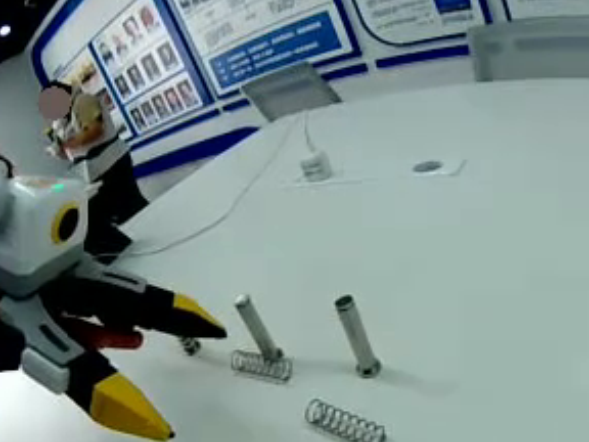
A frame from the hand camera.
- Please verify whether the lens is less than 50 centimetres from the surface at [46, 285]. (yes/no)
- Yes
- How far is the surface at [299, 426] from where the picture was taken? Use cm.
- About 24.1 centimetres
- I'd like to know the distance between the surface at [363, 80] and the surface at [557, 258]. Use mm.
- About 2271 millimetres
